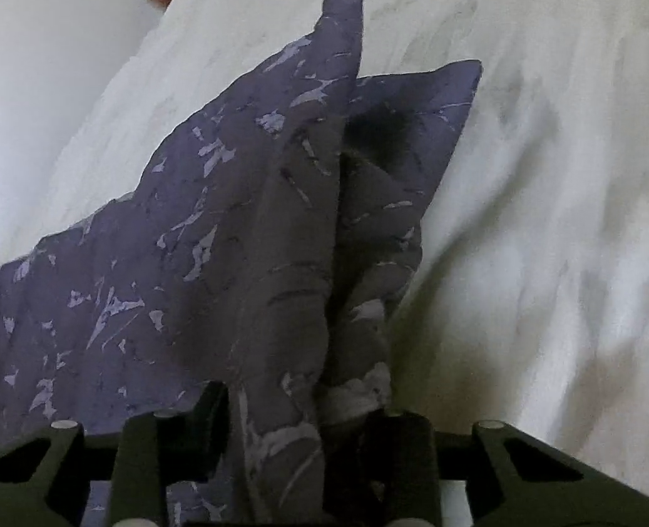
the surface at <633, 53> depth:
0.157 metres.
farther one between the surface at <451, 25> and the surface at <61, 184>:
The surface at <61, 184>.
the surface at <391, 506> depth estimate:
0.063 metres.
